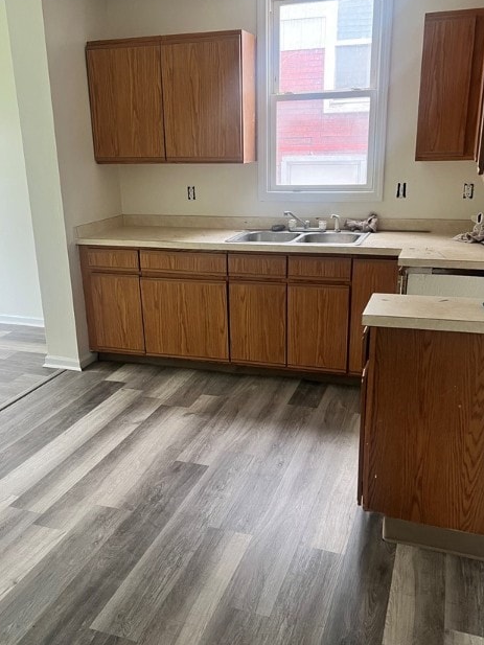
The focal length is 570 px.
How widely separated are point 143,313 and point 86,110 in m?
1.46

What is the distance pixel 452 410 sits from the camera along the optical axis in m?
2.00

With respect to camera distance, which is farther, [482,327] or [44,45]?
[44,45]

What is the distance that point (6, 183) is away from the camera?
473 cm

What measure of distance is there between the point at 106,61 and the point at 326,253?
79.4 inches

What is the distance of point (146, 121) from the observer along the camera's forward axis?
3.93 metres

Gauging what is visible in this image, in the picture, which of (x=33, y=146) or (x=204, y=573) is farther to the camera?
(x=33, y=146)

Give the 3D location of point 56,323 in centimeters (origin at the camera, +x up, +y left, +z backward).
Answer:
(-1, 133, -408)

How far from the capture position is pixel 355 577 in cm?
203

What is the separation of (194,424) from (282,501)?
2.87 ft

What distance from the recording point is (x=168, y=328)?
155 inches

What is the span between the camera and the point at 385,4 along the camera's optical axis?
359cm

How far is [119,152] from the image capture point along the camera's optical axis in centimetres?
404

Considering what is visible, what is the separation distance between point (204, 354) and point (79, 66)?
2.12 metres

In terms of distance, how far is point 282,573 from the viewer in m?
2.07

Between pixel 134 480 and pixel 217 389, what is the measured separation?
1.15 metres

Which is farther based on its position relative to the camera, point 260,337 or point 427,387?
point 260,337

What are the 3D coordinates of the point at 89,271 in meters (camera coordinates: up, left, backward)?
(0.36, 1.08, -4.01)

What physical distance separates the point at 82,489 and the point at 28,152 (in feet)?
7.65

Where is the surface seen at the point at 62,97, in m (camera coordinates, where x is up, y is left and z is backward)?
(1.46, 1.17, -3.73)

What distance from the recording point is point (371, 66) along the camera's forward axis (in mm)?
3735
